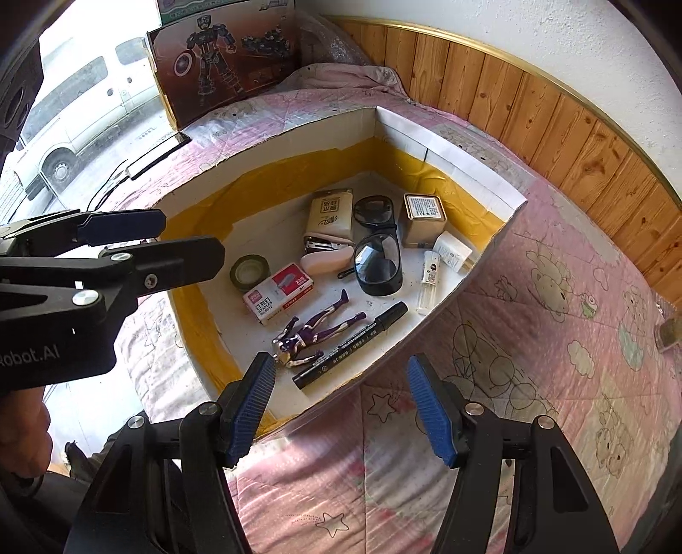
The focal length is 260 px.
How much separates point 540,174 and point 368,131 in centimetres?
45.5

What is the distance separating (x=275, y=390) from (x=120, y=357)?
22.3 centimetres

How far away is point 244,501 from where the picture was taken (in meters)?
0.18

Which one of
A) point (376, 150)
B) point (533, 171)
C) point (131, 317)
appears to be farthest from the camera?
point (533, 171)

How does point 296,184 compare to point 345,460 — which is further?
point 296,184

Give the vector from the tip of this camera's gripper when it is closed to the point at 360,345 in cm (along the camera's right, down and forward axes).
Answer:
(1.9, 1.9, 12.5)

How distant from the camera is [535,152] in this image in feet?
1.36

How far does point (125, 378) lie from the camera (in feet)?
0.76

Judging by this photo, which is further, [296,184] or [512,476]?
[296,184]

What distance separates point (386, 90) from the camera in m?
0.56

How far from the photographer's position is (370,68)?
0.52 metres

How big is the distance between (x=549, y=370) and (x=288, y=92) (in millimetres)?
788

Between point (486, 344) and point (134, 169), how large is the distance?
30.57 inches

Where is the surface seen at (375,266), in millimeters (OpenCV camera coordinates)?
(38, -25, 287)

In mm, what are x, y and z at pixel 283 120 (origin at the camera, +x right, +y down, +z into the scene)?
(-129, -378, 492)

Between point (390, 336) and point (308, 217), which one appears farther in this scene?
point (308, 217)

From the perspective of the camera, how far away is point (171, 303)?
0.15m

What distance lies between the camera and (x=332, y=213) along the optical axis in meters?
0.30

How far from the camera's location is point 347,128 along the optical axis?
286mm

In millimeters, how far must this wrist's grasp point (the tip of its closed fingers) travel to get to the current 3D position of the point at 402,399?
137

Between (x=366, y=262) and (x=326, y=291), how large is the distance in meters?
0.05

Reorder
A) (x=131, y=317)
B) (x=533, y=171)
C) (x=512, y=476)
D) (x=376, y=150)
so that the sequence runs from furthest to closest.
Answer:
1. (x=533, y=171)
2. (x=376, y=150)
3. (x=131, y=317)
4. (x=512, y=476)

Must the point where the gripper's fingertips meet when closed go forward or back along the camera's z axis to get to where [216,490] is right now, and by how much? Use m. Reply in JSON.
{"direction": "back", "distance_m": 0.086}

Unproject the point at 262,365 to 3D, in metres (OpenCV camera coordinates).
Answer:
(-0.033, 0.032, 0.104)

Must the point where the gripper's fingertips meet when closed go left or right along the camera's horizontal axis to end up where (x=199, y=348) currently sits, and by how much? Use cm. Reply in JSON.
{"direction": "left", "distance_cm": 9.3}

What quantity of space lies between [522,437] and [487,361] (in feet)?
0.71

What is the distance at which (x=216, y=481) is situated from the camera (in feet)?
0.15
